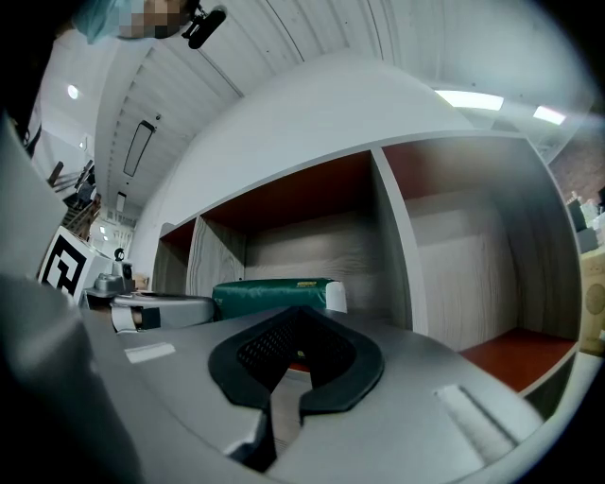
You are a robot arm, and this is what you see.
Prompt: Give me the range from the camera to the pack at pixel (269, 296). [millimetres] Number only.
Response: 140

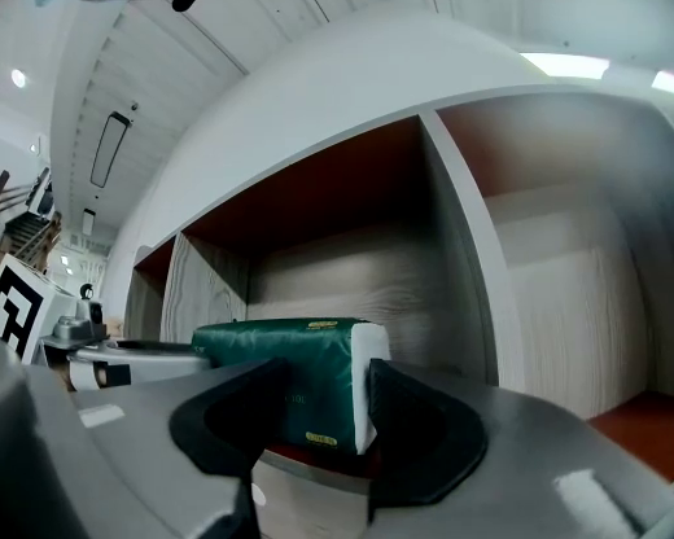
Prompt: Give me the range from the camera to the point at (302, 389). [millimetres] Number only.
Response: 97

